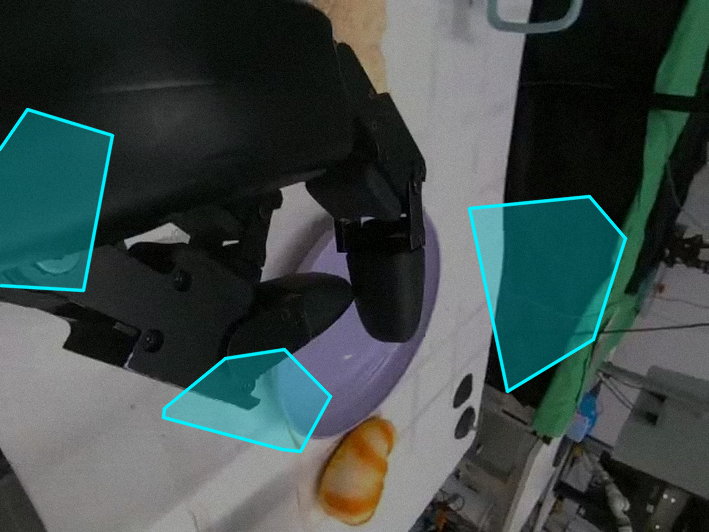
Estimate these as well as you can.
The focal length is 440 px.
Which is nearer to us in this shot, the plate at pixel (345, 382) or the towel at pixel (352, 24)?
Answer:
towel
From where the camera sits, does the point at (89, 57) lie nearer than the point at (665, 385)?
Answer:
Yes
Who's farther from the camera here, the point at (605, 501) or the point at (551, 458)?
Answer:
point at (605, 501)
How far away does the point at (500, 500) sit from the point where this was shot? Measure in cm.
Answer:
124.7
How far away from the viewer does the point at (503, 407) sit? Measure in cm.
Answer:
103.7
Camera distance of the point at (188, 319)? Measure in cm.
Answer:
8.9
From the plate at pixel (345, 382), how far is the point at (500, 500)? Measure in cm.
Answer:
111.7
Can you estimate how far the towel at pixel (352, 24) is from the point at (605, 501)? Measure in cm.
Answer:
254.5
